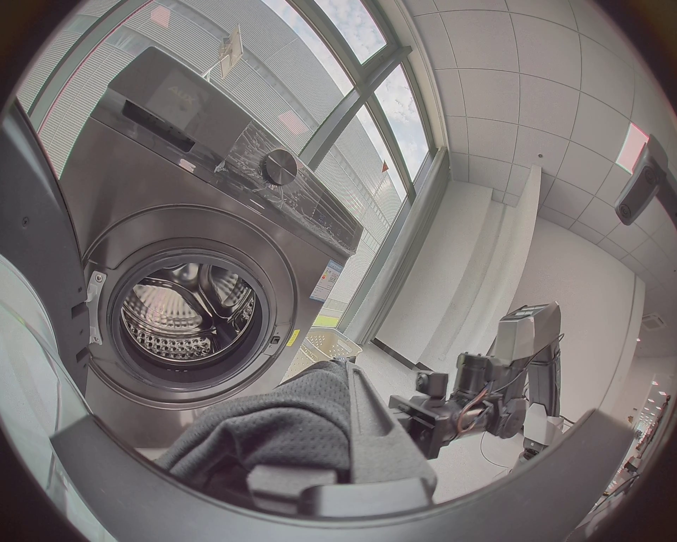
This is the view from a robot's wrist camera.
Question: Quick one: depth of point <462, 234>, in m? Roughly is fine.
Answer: 2.24 meters.

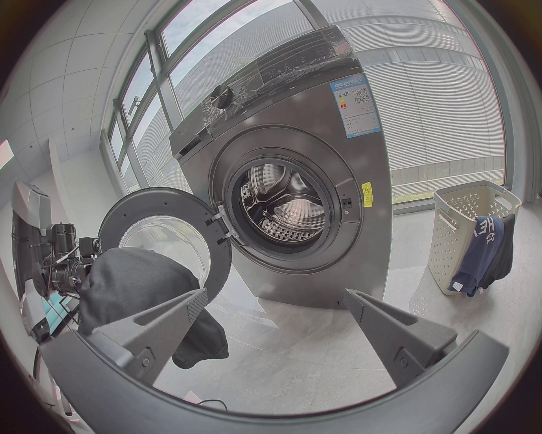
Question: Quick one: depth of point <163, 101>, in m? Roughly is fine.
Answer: 1.01 meters.

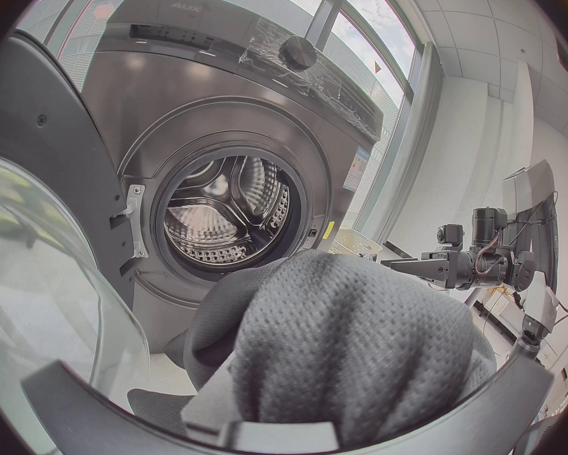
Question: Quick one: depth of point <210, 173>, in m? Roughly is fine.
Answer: 0.48 meters.

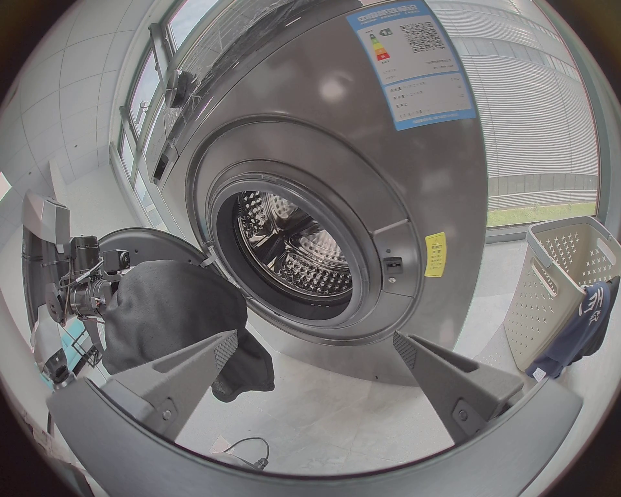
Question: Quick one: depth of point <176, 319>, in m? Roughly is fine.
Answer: 0.14 meters.

